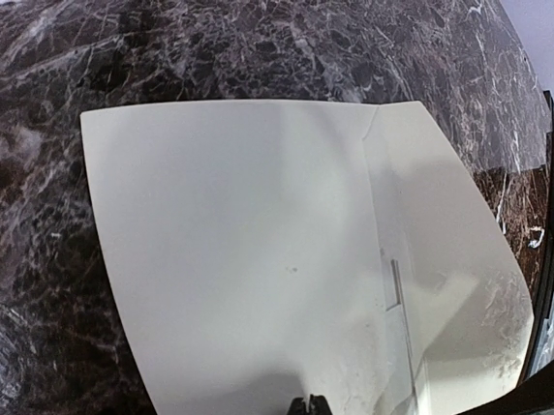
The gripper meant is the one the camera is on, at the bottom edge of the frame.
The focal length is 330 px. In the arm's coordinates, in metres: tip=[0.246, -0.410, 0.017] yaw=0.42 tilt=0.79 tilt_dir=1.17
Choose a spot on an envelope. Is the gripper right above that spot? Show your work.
Envelope: pixel (300, 249)
Going straight down, the gripper lands at: (301, 404)
Error right in the image ≈ 0.000 m
Error up in the image ≈ 0.050 m
Image right, in the arm's axes = (cos(yaw), sin(yaw)) = (cos(0.42), sin(0.42)) = (0.913, 0.408)
Image up, in the arm's axes = (-sin(yaw), cos(yaw)) = (-0.408, 0.913)
Move = error right * image right + error up * image up = 0.000 * (0.913, 0.408) + 0.050 * (-0.408, 0.913) = (-0.020, 0.046) m
New position = tip + move = (0.246, -0.410) + (-0.020, 0.046) = (0.226, -0.364) m
Distance to move = sqrt((-0.020)^2 + 0.046^2) = 0.050 m
Lined up (within 0.02 m)? 0.050 >= 0.02, so no
